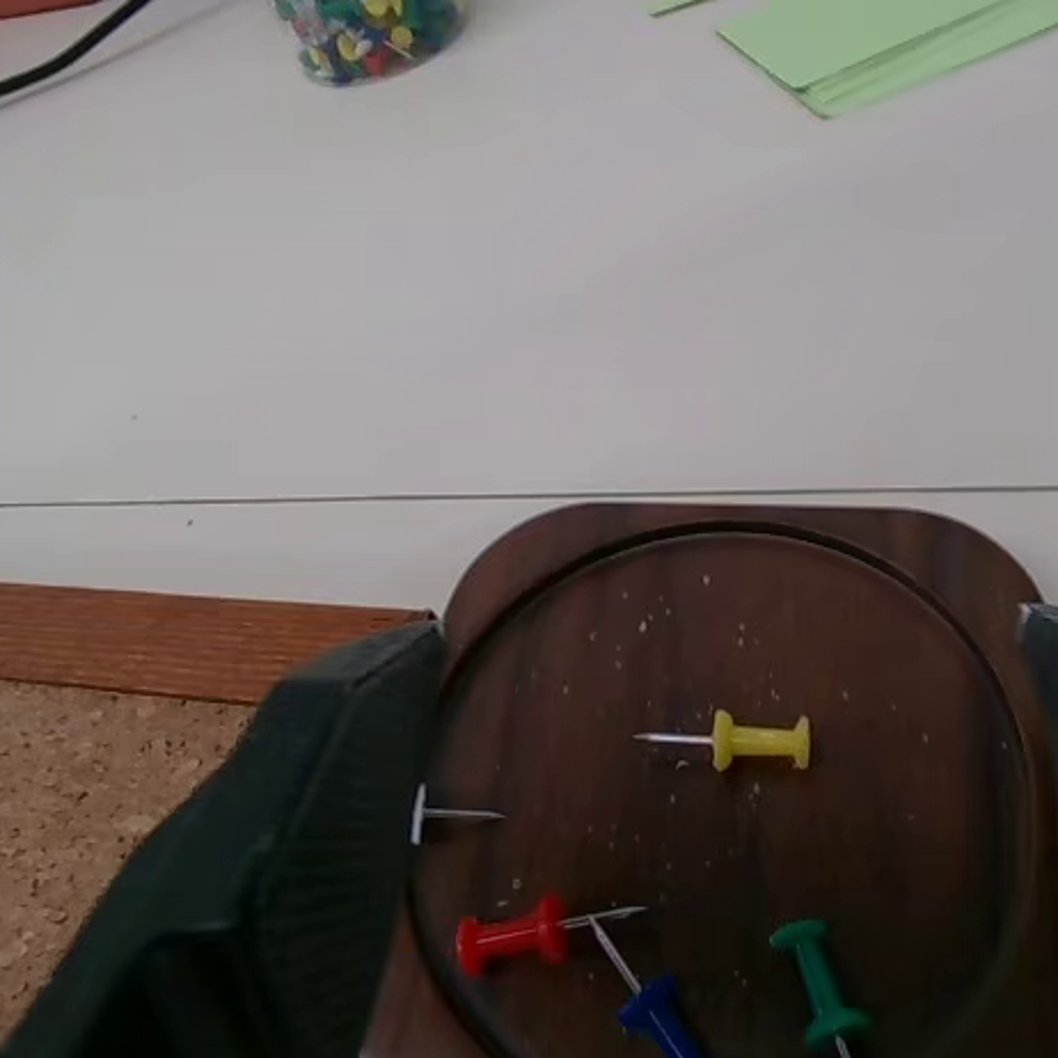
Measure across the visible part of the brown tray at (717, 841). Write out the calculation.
True size ≈ 8.6 cm
Endpoints: (717, 507), (717, 1056)
Size in the image = 1056 - 507 = 549 px
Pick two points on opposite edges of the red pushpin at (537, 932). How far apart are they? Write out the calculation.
True size ≈ 2.5 cm
Endpoints: (456, 955), (631, 907)
Size in the image = √((631 - 456)² + (955 - 907)²) = 181 px
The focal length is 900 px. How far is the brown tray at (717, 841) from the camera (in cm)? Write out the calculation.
Depth = focal length × true size / size in the image = 900 × 8.6 / 549 = 14.1 cm
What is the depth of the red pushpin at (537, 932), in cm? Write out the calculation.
Depth = focal length × true size / size in the image = 900 × 2.5 / 181 = 12.4 cm
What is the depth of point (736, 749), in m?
0.138
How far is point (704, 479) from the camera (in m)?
0.179
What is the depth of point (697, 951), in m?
0.123
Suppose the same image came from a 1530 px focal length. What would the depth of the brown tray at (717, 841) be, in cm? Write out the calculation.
Depth = focal length × true size / size in the image = 1530 × 8.6 / 549 = 24.0 cm
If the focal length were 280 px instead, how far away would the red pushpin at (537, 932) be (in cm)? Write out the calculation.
Depth = focal length × true size / size in the image = 280 × 2.5 / 181 = 3.9 cm
